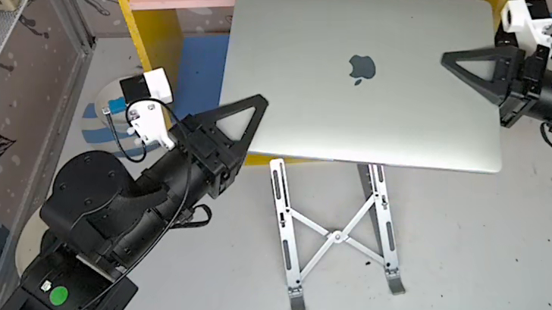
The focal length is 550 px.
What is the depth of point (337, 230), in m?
0.882
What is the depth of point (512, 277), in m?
0.891
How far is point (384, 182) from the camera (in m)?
0.887
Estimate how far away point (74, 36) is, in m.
1.236
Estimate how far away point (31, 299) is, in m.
0.458
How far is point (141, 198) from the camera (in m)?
0.457
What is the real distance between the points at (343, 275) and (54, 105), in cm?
71.6
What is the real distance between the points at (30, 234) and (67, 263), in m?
0.517
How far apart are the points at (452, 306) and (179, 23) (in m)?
0.667
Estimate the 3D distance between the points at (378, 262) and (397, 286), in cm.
4.6
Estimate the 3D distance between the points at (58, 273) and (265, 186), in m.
0.428
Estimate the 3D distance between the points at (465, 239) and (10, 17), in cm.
80.0
